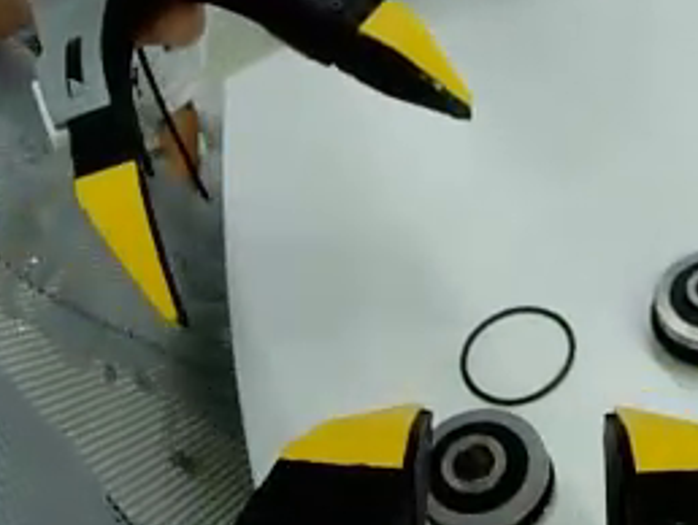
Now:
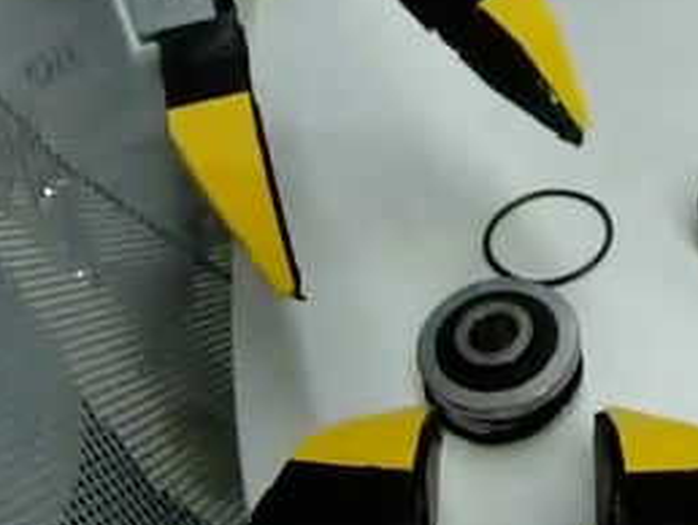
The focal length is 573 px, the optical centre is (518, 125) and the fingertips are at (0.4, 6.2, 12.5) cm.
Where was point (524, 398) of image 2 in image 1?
[504, 518]
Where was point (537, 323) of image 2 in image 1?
[509, 452]
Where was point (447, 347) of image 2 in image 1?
[435, 476]
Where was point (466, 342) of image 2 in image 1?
[451, 472]
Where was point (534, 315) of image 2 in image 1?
[506, 445]
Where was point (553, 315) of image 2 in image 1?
[523, 443]
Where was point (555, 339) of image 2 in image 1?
[526, 465]
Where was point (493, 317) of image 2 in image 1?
[472, 450]
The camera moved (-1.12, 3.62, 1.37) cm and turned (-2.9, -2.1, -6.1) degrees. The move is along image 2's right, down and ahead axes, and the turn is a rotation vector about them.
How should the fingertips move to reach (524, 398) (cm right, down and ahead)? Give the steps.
Match in image 1: (504, 518)
Lens distortion: too large to triangulate
Estimated depth ~ 12.0 cm
Right of the camera ~ 0.1 cm
Down from the camera ~ 6.2 cm
From the fingertips = (right, down, depth) - fingertips = (0.1, 6.2, 12.0) - (0.4, 6.2, 12.5) = (-0.3, 0.0, -0.5) cm
Between the fingers? yes
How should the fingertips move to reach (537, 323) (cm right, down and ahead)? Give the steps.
Match in image 1: (509, 452)
Lens distortion: too large to triangulate
Estimated depth ~ 13.7 cm
Right of the camera ~ 0.5 cm
Down from the camera ~ 4.9 cm
From the fingertips = (right, down, depth) - fingertips = (0.5, 4.9, 13.7) - (0.4, 6.2, 12.5) = (0.1, -1.3, 1.2) cm
Between the fingers? maybe
